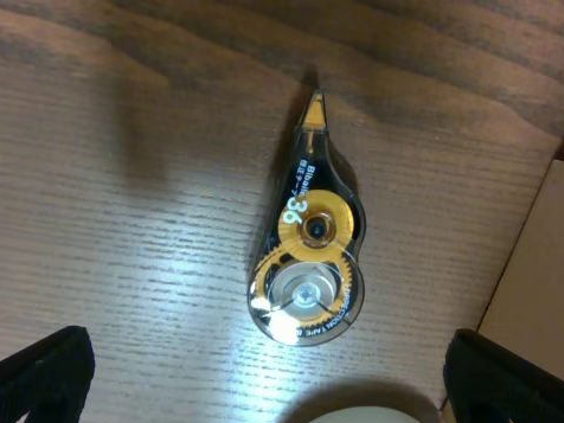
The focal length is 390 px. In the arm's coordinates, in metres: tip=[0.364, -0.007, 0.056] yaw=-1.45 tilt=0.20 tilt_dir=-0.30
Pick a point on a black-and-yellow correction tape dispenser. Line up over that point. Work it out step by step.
Black-and-yellow correction tape dispenser: pixel (306, 286)
Spot straight below the gripper: (251, 253)
Gap right in the picture ≈ 0.021 m
Gap up in the picture ≈ -0.010 m
Picture right, in the arm's axes = (cos(yaw), sin(yaw)) = (cos(-1.45), sin(-1.45)) = (0.121, -0.993)
Picture up, in the arm's axes = (-sin(yaw), cos(yaw)) = (0.993, 0.121)
Move = gap right × picture right + gap up × picture up = 0.021 × (0.121, -0.993) + (-0.010) × (0.993, 0.121) = (-0.007, -0.022) m
New position = tip + move = (0.364, -0.007) + (-0.007, -0.022) = (0.357, -0.029) m
Length of the move = √((-0.007)² + (-0.022)²) = 0.023 m
Lined up to begin with (within 0.02 m)? 0.023 ≥ 0.02, so no
